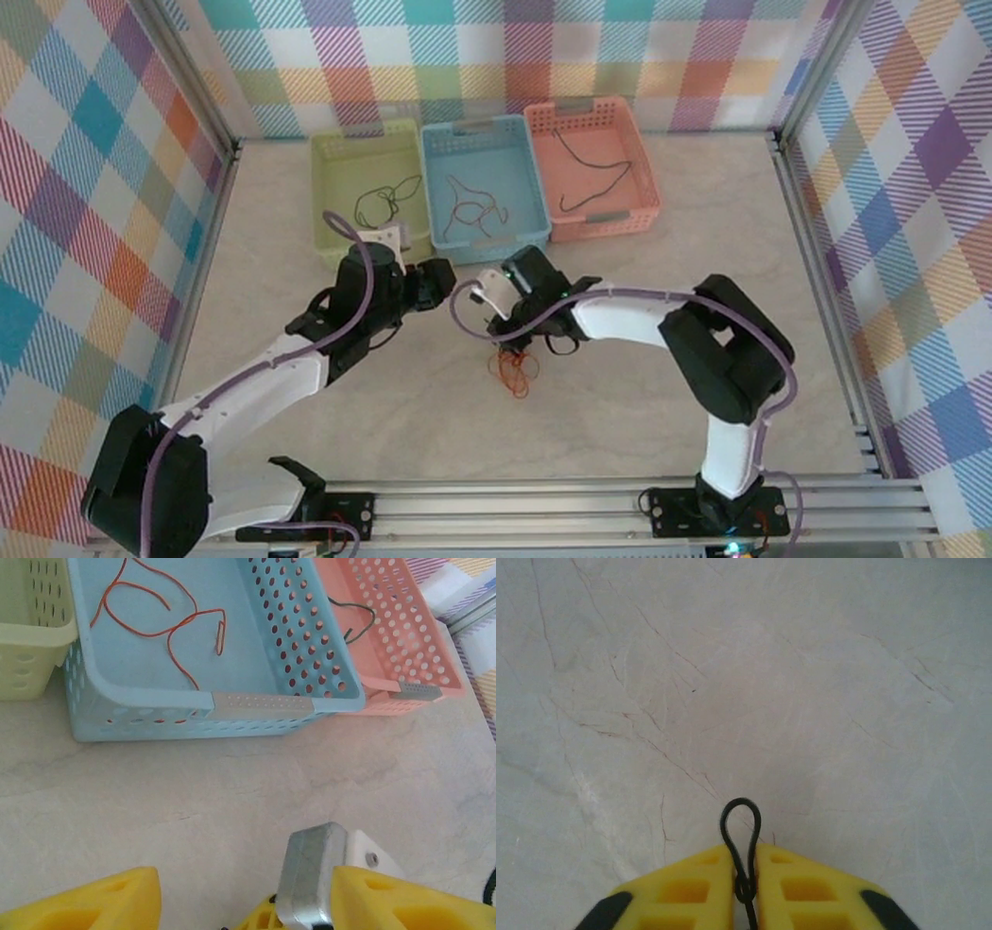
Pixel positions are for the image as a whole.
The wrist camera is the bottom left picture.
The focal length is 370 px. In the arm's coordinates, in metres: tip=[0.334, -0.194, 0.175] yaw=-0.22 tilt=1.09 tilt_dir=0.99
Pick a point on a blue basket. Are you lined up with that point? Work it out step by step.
Blue basket: pixel (266, 703)
Going straight down, the gripper lands at: (86, 926)
Error right in the picture ≈ 0.058 m
Error up in the picture ≈ 0.117 m
Picture right, in the arm's axes = (cos(yaw), sin(yaw)) = (cos(-0.22), sin(-0.22)) = (0.976, -0.218)
Picture up, in the arm's axes = (-sin(yaw), cos(yaw)) = (0.218, 0.976)
Move = error right * picture right + error up * picture up = 0.058 * (0.976, -0.218) + 0.117 * (0.218, 0.976) = (0.082, 0.102) m
Goal = tip + move = (0.334, -0.194) + (0.082, 0.102) = (0.416, -0.092) m
Distance to move = sqrt(0.082^2 + 0.102^2) = 0.131 m
Lined up (within 0.02 m)? 0.131 >= 0.02, so no
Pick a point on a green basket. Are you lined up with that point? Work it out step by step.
Green basket: pixel (2, 659)
Going straight down, the gripper lands at: (86, 926)
Error right in the picture ≈ -0.077 m
Error up in the picture ≈ 0.110 m
Picture right, in the arm's axes = (cos(yaw), sin(yaw)) = (cos(-0.22), sin(-0.22)) = (0.976, -0.218)
Picture up, in the arm's axes = (-sin(yaw), cos(yaw)) = (0.218, 0.976)
Move = error right * picture right + error up * picture up = -0.077 * (0.976, -0.218) + 0.110 * (0.218, 0.976) = (-0.051, 0.124) m
Goal = tip + move = (0.334, -0.194) + (-0.051, 0.124) = (0.283, -0.070) m
Distance to move = sqrt((-0.051)^2 + 0.124^2) = 0.134 m
Lined up (within 0.02 m)? 0.134 >= 0.02, so no
